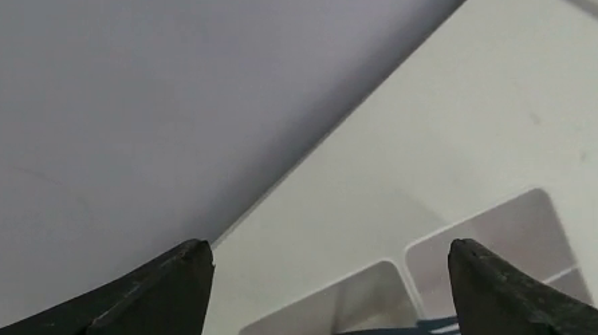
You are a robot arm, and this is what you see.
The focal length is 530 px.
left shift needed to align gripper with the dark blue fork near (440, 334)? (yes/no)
no
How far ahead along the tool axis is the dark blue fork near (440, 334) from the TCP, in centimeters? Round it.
approx. 3cm
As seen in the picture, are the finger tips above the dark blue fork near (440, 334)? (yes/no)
yes
